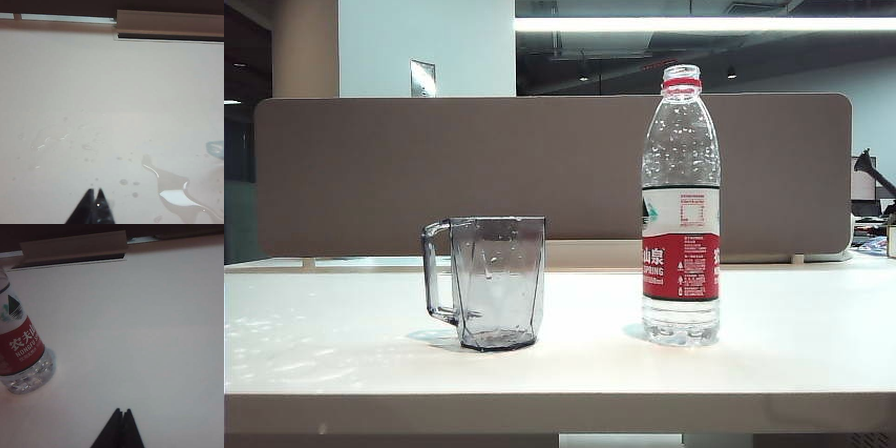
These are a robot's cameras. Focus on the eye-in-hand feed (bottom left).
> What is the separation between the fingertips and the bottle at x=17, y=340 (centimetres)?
18.8
